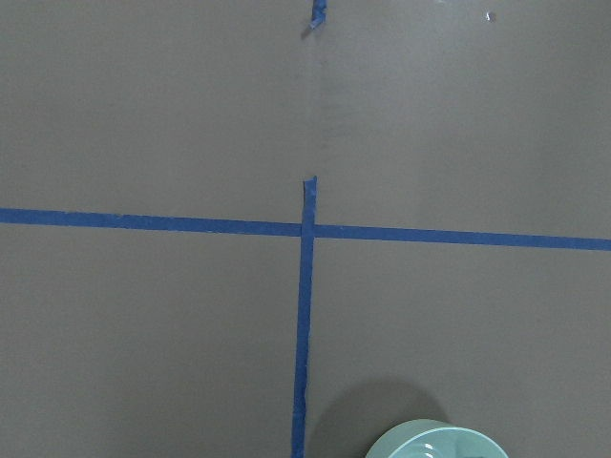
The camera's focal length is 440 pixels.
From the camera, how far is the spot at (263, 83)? Estimated at 0.323 metres.
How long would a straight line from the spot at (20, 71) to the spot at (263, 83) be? My estimate is 0.160 metres.
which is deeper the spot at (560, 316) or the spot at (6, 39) The spot at (560, 316), I'd say.
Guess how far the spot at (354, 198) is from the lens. The spot at (354, 198) sits about 0.334 metres away.
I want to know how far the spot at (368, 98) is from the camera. Looks like 0.339 metres.
